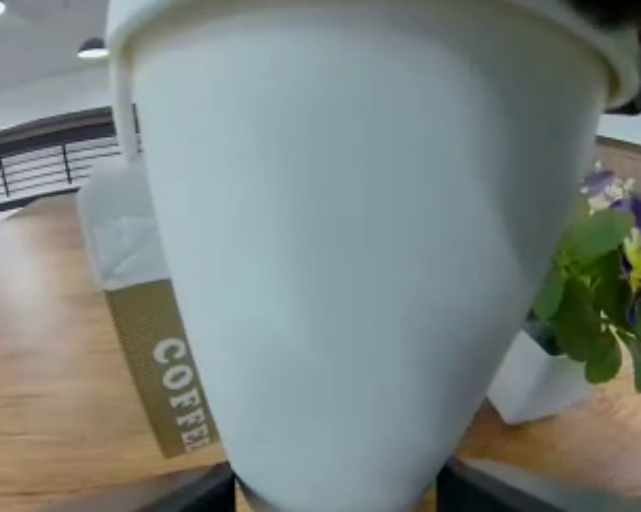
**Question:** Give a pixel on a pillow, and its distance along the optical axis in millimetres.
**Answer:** pillow not found

**Question:** At which pixel can you see the purple-flowered pot, and how far away, in millimetres?
**Answer:** [620, 278], 104 mm

